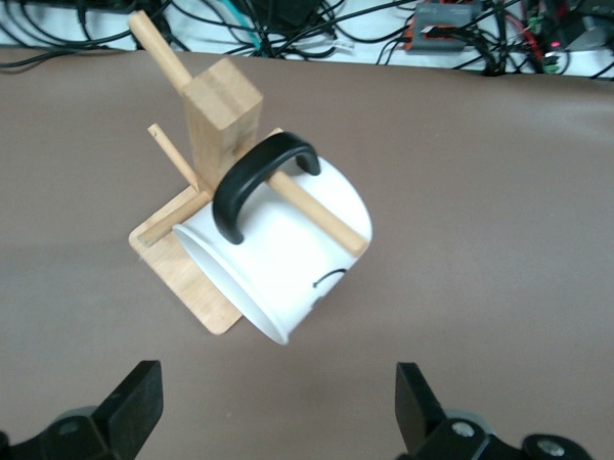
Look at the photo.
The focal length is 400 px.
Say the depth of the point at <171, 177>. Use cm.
49.9 cm.
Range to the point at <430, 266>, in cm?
54.2 cm.
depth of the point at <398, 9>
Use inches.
25.3 in.
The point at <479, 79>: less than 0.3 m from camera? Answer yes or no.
No.
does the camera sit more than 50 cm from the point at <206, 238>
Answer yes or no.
No.
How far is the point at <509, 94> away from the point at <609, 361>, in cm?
42.5 cm.
